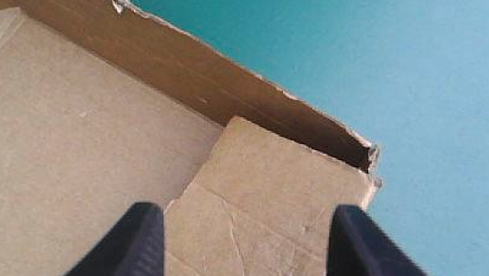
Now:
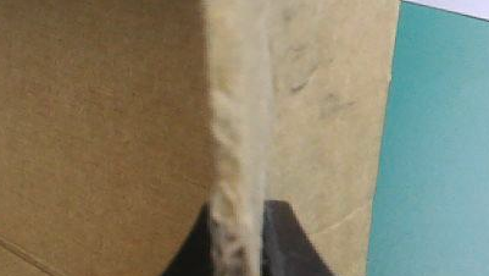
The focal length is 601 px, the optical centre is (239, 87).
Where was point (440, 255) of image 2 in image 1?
[370, 59]
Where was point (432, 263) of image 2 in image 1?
[360, 64]
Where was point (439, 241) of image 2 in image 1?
[372, 46]
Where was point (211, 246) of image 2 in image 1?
on the gripper
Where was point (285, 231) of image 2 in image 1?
on the gripper
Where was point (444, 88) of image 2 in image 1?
out of view
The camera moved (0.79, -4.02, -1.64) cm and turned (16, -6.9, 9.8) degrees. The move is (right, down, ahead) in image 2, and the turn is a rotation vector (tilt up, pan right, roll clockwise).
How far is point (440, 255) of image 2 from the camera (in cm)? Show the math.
Same point in image 1: (370, 59)
Lens distortion: small
With the camera's turn undone = (370, 59) rotated by (-16, 6.9, -9.8) degrees = (460, 201)
Shift in y = 201 - 255 = -54 px
Pixels from centre = 201 - 87 = 114 px
Depth = (focal length × move down - pixels from centre × move ahead) / shift = (601 × (-4.02) - 114 × (-1.64)) / (-54) = (-2416.02 - (-186.96)) / (-54) = -2229.06 / (-54) = 41.3 cm
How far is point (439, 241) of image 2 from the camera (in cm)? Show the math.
Same point in image 1: (372, 46)
Lens distortion: small
With the camera's turn undone = (372, 46) rotated by (-16, 6.9, -9.8) degrees = (458, 187)
Shift in y = 187 - 241 = -54 px
Pixels from centre = 187 - 87 = 100 px
Depth = (focal length × move down - pixels from centre × move ahead) / shift = (601 × (-4.02) - 100 × (-1.64)) / (-54) = (-2416.02 - (-164)) / (-54) = -2252.02 / (-54) = 41.7 cm
